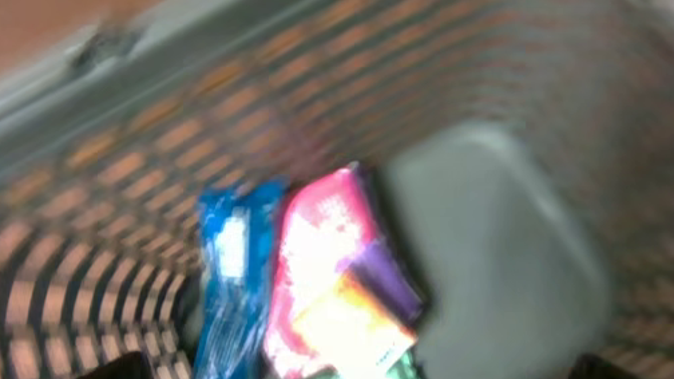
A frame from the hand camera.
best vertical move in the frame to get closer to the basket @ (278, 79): up
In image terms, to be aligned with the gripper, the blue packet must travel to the right.
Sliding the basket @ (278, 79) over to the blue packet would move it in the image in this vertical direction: down.
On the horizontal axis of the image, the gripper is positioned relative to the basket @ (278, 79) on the right.
